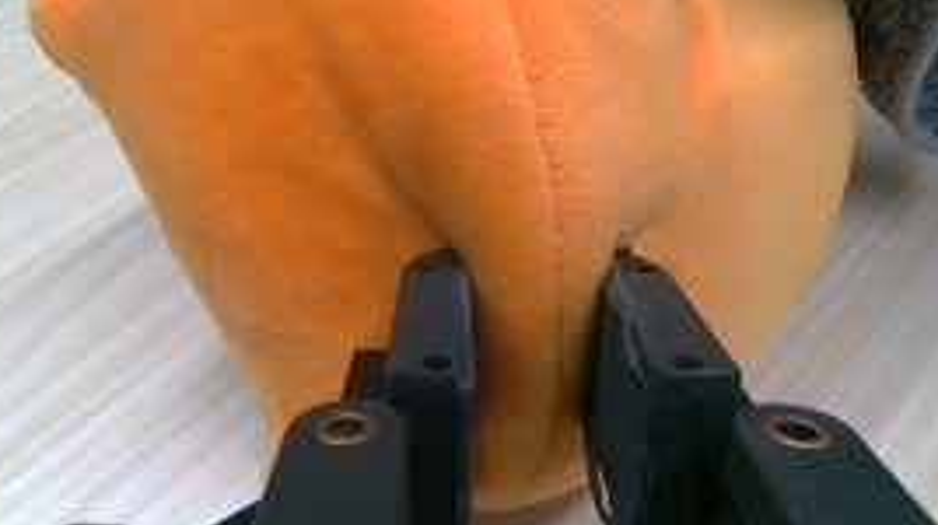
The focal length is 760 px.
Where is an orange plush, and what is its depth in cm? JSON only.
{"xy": [498, 57], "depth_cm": 8.5}
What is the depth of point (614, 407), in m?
0.086
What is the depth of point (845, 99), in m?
0.124
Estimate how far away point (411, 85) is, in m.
0.087
